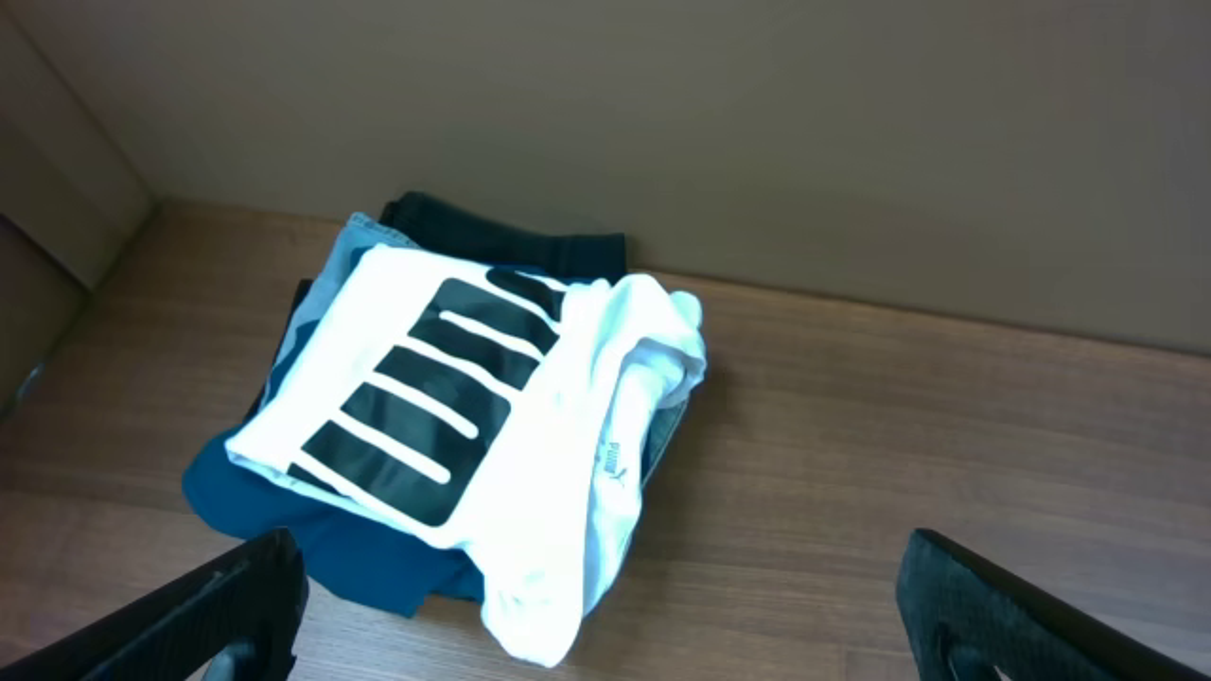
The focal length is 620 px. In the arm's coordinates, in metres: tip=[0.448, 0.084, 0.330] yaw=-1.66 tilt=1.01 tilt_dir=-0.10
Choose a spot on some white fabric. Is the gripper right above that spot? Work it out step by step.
White fabric: at (540, 523)
Spot straight below the gripper: (590, 680)
Gap right in the image ~ -0.027 m
Gap up in the image ~ 0.064 m
Image right, in the arm's axes = (cos(yaw), sin(yaw)) = (cos(-1.66), sin(-1.66)) = (-0.089, -0.996)
Image up, in the arm's axes = (-sin(yaw), cos(yaw)) = (0.996, -0.089)
Move = gap right * image right + gap up * image up = -0.027 * (-0.089, -0.996) + 0.064 * (0.996, -0.089) = (0.066, 0.021) m
Goal = tip + move = (0.448, 0.084) + (0.066, 0.021) = (0.514, 0.105) m
Length of the move = sqrt(0.066**2 + 0.021**2) = 0.069 m
Lined up (within 0.02 m)? 0.069 >= 0.02, so no
